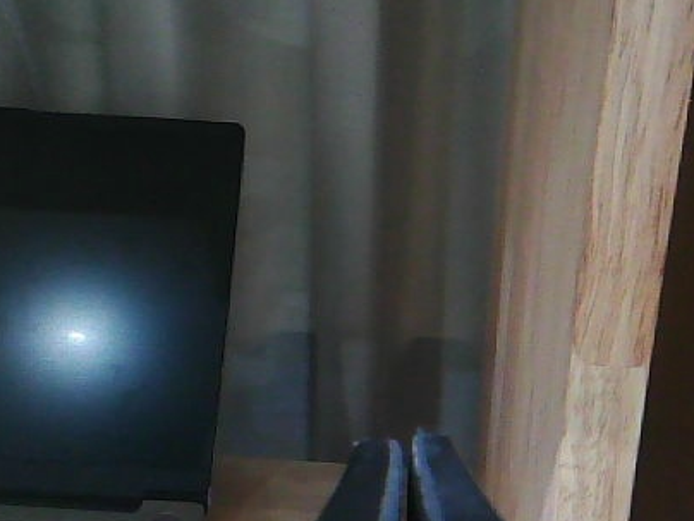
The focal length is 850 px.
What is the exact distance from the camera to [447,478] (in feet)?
0.330

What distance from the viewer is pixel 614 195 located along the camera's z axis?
219mm

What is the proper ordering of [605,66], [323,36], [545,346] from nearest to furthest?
1. [605,66]
2. [545,346]
3. [323,36]

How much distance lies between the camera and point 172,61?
0.606m

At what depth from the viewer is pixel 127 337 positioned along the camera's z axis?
49.4 centimetres

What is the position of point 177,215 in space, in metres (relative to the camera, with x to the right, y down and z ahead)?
(-0.097, -0.025, 0.498)

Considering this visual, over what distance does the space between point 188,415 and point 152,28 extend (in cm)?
27.4

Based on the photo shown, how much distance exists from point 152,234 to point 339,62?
197mm

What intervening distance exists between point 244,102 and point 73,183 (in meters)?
0.154

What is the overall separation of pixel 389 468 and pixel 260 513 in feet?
1.441

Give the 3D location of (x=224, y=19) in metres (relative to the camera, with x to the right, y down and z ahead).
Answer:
(-0.084, -0.166, 0.600)

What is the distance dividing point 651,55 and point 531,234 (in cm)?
18.7

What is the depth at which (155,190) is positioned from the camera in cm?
50.0

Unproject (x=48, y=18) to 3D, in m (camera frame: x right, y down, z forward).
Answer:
(-0.200, -0.164, 0.599)

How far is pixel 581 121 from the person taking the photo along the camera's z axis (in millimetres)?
234

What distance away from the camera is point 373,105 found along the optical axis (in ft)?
2.010

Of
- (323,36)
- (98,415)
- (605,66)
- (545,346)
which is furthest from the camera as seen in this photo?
(323,36)

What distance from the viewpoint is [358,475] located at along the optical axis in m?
0.101

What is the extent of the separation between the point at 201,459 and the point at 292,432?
0.572 feet

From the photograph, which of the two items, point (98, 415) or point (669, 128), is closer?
point (669, 128)

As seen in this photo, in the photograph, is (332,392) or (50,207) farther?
(332,392)

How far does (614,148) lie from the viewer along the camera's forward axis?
0.217 metres
